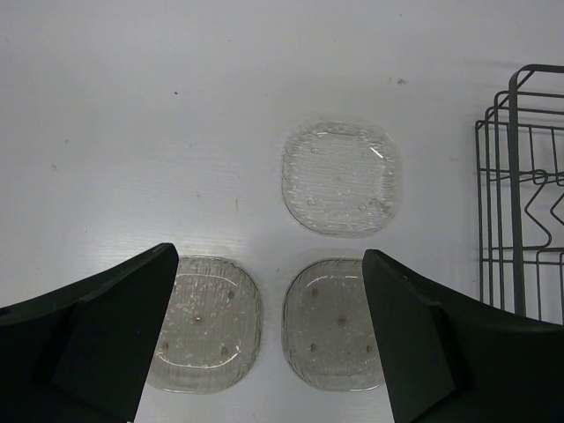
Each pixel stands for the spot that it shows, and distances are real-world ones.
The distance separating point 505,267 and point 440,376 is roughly 42 centimeters.
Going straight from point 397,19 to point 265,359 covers 46 centimeters.
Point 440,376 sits 8 centimeters from the camera.
